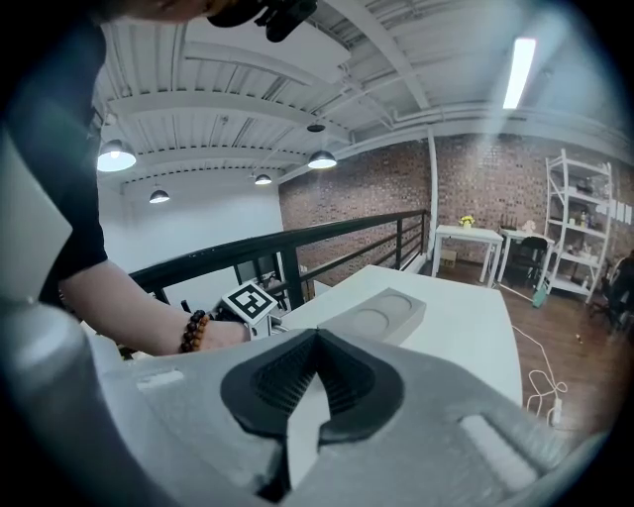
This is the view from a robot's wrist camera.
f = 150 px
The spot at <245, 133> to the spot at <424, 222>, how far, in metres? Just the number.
3.99
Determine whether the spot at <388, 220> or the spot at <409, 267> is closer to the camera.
spot at <388, 220>
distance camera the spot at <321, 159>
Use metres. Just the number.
2.20
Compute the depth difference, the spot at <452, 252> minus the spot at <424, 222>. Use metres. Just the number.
-0.59
